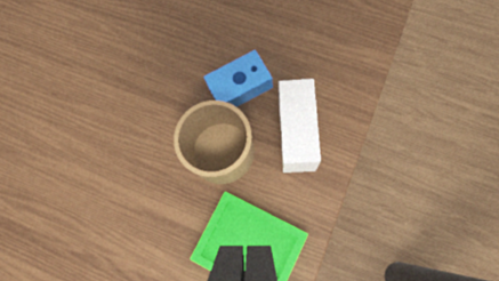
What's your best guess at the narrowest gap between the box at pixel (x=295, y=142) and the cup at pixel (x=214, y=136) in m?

~0.03 m

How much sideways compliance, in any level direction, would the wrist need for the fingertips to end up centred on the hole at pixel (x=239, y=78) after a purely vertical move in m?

~0.20 m

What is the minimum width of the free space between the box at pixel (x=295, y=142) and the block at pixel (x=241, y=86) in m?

~0.02 m

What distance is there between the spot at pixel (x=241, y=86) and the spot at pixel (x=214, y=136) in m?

~0.07 m

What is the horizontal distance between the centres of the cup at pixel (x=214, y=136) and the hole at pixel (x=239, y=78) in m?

~0.09 m

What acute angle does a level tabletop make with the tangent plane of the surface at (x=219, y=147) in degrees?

~0°

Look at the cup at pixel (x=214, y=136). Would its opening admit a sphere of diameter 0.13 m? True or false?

false

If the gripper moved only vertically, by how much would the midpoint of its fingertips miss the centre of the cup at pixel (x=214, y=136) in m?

~0.12 m

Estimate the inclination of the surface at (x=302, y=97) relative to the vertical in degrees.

~90°

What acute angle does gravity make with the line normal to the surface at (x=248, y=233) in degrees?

~0°

